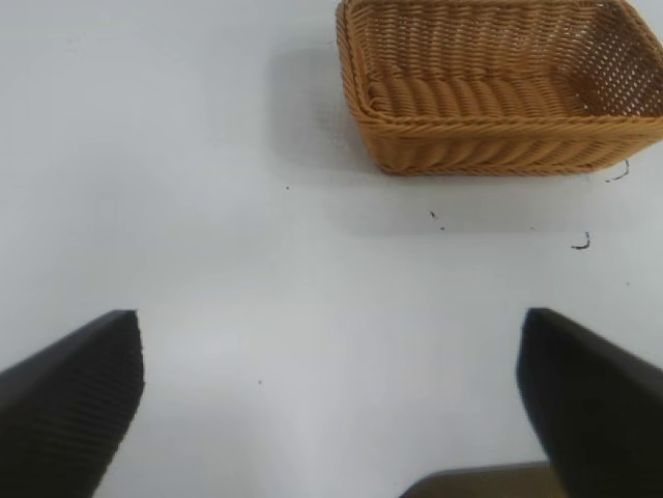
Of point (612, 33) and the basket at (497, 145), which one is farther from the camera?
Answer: Point (612, 33).
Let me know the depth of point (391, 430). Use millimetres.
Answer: It's roughly 288 millimetres from the lens.
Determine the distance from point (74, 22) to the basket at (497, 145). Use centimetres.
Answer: Roughly 38.0 centimetres in a straight line.
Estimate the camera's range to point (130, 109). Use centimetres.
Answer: Approximately 41.6 centimetres.
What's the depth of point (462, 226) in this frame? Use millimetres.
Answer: 370 millimetres from the camera.
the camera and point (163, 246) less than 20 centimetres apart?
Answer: No
